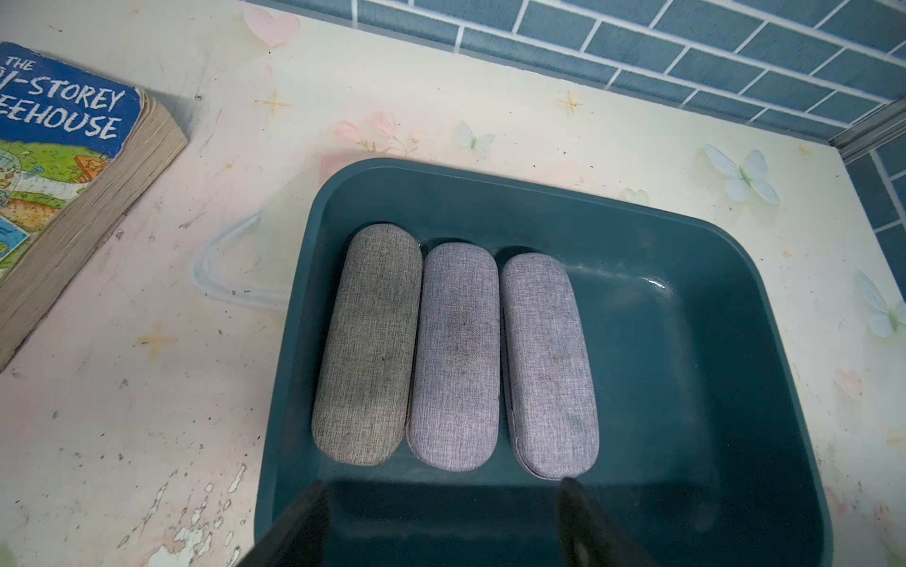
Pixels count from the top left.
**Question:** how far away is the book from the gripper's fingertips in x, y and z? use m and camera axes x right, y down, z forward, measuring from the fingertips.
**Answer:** (-0.243, -0.154, 0.122)

